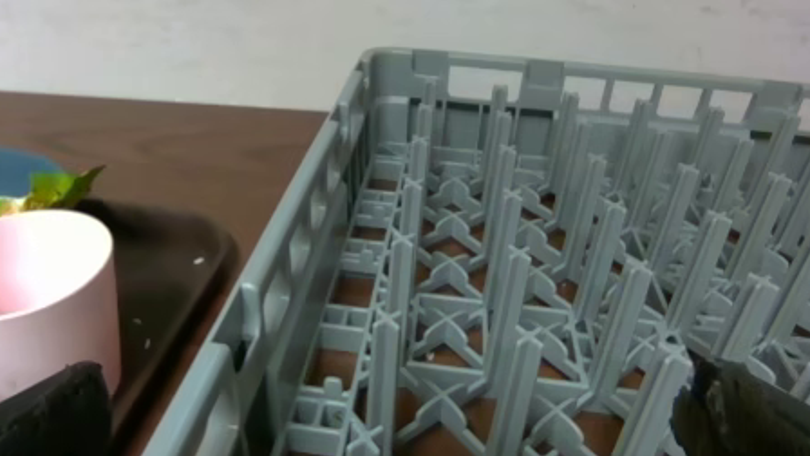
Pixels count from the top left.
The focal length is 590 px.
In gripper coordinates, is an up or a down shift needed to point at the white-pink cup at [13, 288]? down
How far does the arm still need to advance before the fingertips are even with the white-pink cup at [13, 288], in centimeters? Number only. 15.8
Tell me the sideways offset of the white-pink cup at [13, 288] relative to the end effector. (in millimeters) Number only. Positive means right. -177
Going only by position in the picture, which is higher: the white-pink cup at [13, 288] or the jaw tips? the white-pink cup at [13, 288]
